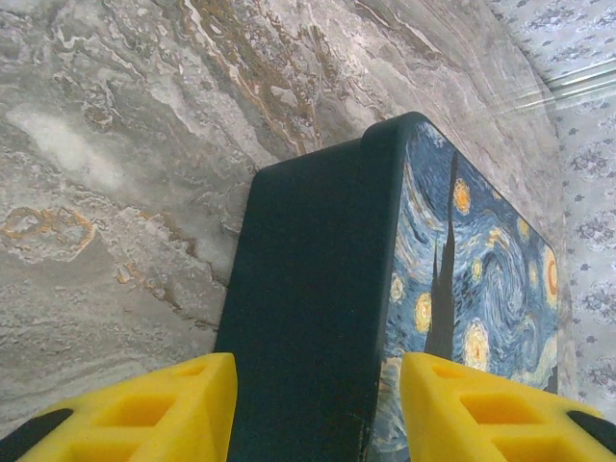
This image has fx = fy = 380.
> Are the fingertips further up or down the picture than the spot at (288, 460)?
In the picture, the fingertips appear further up.
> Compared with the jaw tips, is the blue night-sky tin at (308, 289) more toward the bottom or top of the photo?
The blue night-sky tin at (308, 289) is closer to the top edge than the jaw tips.
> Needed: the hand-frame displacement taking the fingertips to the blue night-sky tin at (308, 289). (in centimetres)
Move 0.2 cm to the left, 0.6 cm up and 2.6 cm forward.
